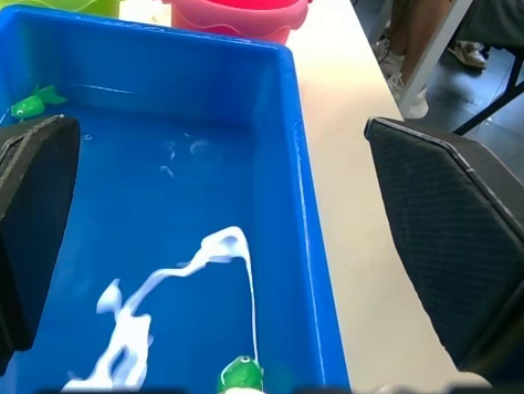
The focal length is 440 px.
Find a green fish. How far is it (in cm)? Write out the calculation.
Position in the image: (241, 373)
Opposite edges: (220, 374), (262, 372)
Size in pixels = √((262 − 220)² + (374 − 372)²) = 42 px
Physical size ≈ 1.8 cm
Depth = focal length × physical size ÷ size in pixels = 440 × 1.8 ÷ 42 = 18.9 cm
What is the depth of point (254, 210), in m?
0.263
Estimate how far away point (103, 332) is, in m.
0.202
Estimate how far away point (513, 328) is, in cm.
6.0
